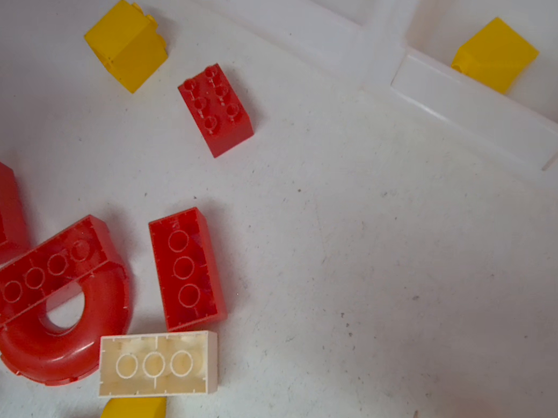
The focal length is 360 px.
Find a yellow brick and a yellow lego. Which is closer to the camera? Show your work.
Yellow brick: pixel (493, 57), depth ≈ 20.4 cm
Yellow lego: pixel (124, 41), depth ≈ 24.9 cm
Compare the depths: 20.4 < 24.9
Answer: yellow brick
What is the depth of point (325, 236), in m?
0.230
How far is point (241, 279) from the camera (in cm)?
23.2
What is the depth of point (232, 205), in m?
0.245
